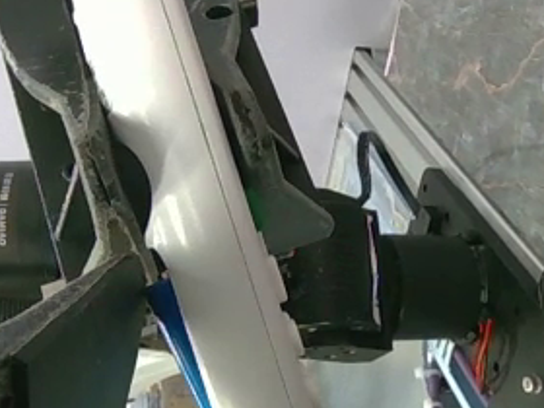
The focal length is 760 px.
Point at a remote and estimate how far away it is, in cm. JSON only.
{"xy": [191, 218], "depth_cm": 13.7}
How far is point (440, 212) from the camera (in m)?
0.514
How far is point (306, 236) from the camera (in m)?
0.179
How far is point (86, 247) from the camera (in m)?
0.197
